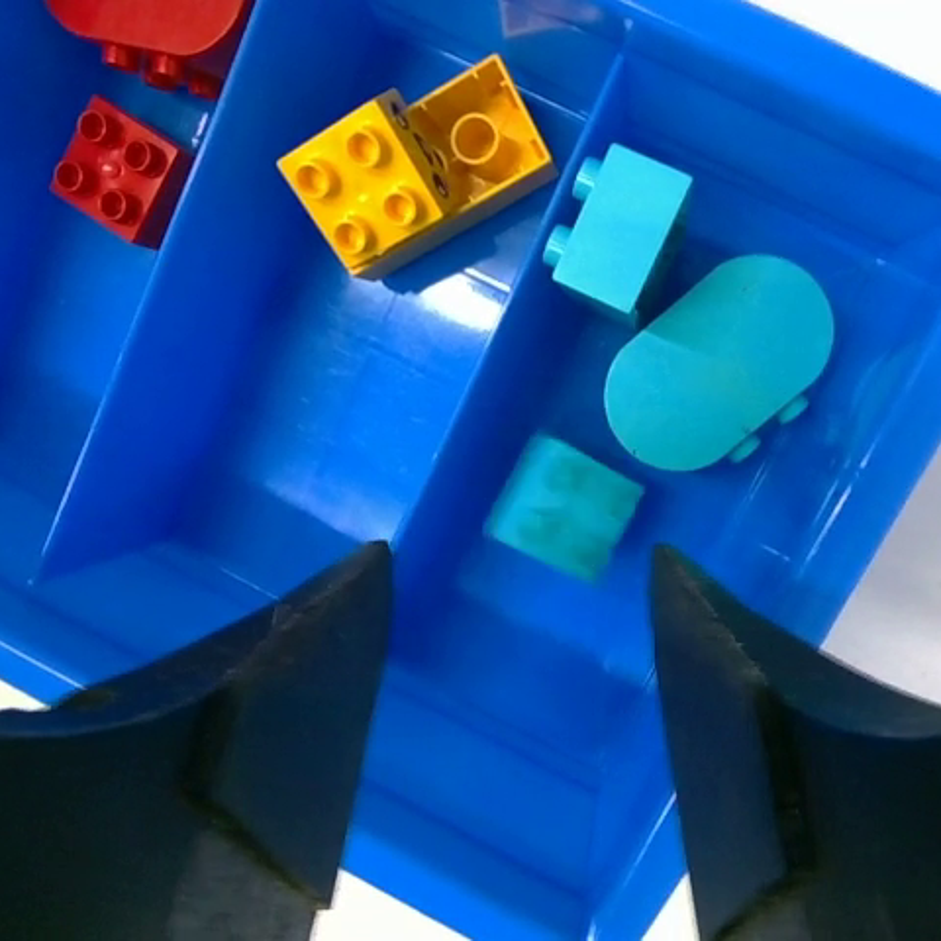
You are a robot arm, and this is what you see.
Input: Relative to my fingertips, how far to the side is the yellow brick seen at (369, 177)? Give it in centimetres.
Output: 3.9 cm to the left, roughly.
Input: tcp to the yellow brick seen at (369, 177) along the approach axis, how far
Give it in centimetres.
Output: Something like 9.6 cm.
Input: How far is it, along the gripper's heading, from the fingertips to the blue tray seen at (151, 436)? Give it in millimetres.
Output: Around 63 mm to go.
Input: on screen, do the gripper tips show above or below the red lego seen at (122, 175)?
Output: The gripper tips appear below the red lego seen at (122, 175) in the photo.
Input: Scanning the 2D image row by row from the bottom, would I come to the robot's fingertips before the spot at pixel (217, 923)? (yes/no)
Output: No.
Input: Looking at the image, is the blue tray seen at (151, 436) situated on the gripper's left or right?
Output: Confirmed: left.
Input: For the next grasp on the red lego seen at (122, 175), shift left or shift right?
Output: It's left for the red lego seen at (122, 175).
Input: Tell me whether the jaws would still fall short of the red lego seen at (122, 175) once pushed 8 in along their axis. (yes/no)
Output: No.
